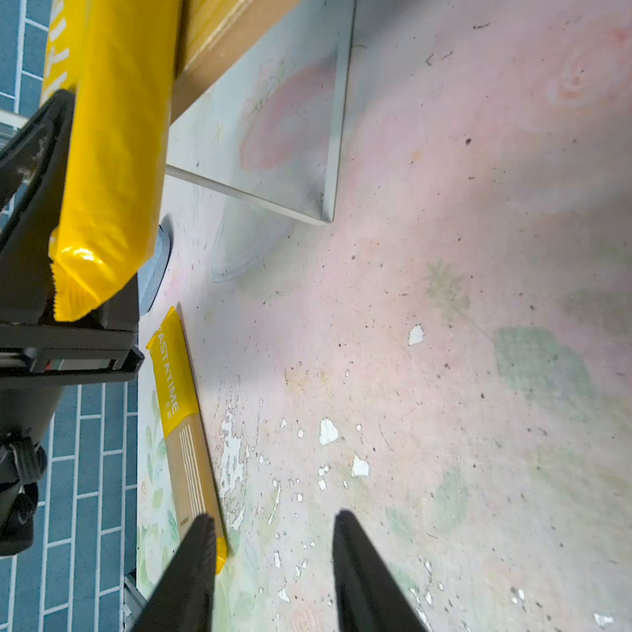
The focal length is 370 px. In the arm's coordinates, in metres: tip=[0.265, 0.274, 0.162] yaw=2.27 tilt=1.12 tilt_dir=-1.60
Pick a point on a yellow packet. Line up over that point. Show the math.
Yellow packet: pixel (195, 498)
Going straight down, the gripper lands at: (529, 463)
Offset right in the picture ~ -0.324 m
Offset up in the picture ~ -0.079 m
Picture right, in the arm's axes = (cos(yaw), sin(yaw)) = (cos(2.27), sin(2.27)) = (-0.644, 0.765)
Picture up, in the arm's axes = (-sin(yaw), cos(yaw)) = (-0.765, -0.644)
Move = offset right * picture right + offset up * picture up = -0.324 * (-0.644, 0.765) + (-0.079) * (-0.765, -0.644) = (0.269, -0.197) m
Goal = tip + move = (0.265, 0.274) + (0.269, -0.197) = (0.534, 0.077) m
Distance to move = sqrt(0.269**2 + (-0.197)**2) = 0.333 m
Lined up before moving (within 0.02 m)? 0.333 >= 0.02, so no
